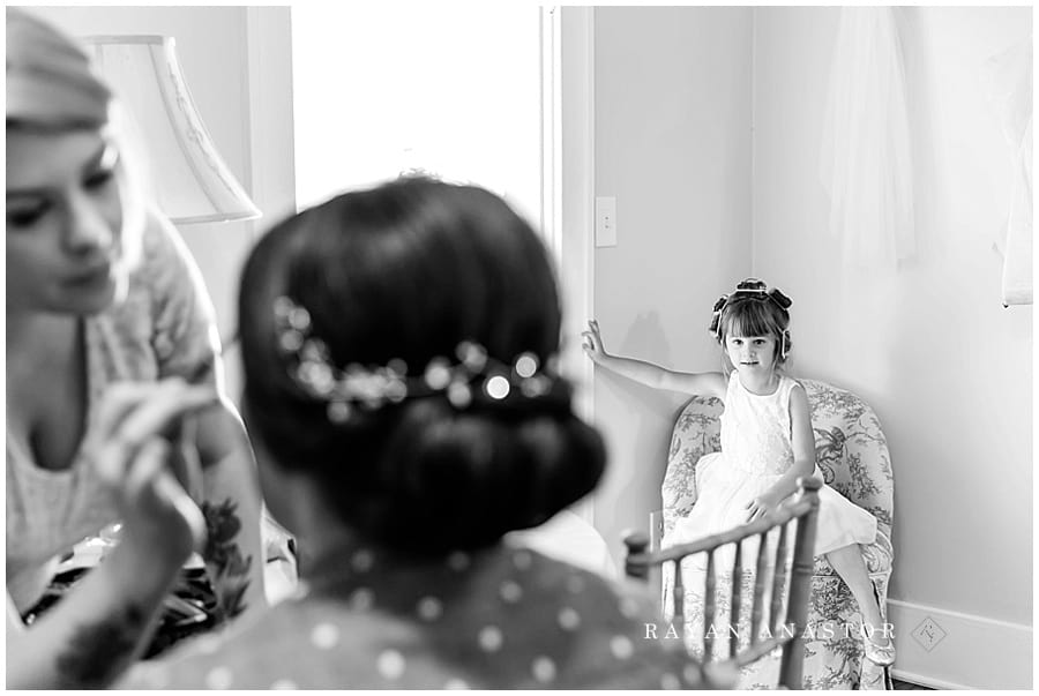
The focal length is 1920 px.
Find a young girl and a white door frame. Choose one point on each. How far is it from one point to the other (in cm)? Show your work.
Young girl: at (760, 441), depth ≈ 435.4 cm
White door frame: at (569, 182), depth ≈ 417.6 cm
Difference in the image plane ≈ 71.7 cm
Depth difference = 435.4 - 417.6 = 17.8 cm
Distance = sqrt(difference in the image plane^2 + depth difference^2) = sqrt(71.7^2 + 17.8^2) = 73.9 cm
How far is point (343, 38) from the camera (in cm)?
385.3
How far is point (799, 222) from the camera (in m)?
4.749
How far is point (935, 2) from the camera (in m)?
4.433
